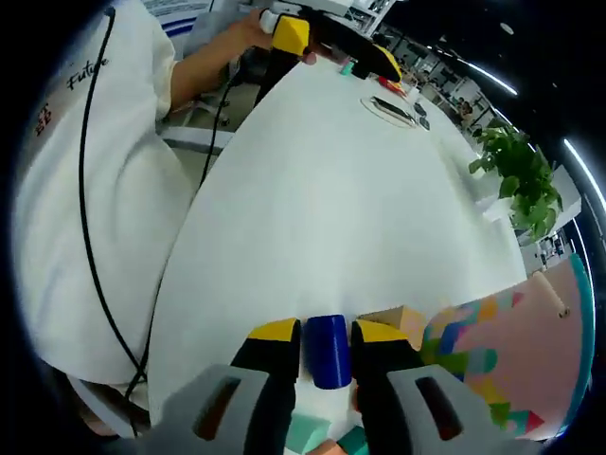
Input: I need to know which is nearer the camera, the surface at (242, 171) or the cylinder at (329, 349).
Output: cylinder at (329, 349)
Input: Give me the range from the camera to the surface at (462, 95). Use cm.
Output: 362.0
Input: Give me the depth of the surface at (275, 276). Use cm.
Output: 16.7
